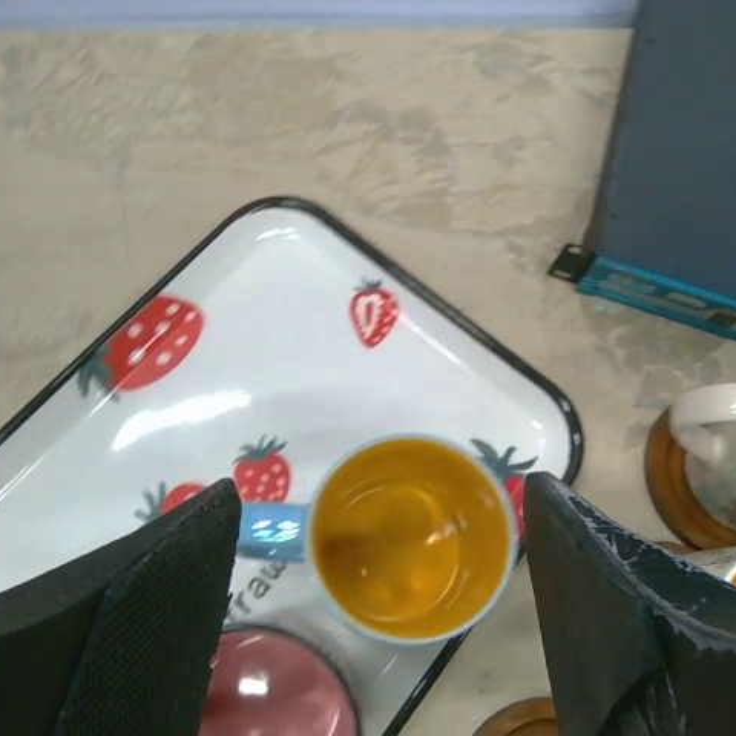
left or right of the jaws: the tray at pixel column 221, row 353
Left, that's it.
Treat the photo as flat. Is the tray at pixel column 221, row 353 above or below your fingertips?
In the photo, the tray at pixel column 221, row 353 is above the fingertips.
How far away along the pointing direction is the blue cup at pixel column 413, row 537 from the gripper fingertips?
Close to 6.3 cm.
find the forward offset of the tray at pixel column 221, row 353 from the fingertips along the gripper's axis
It's 19.6 cm.
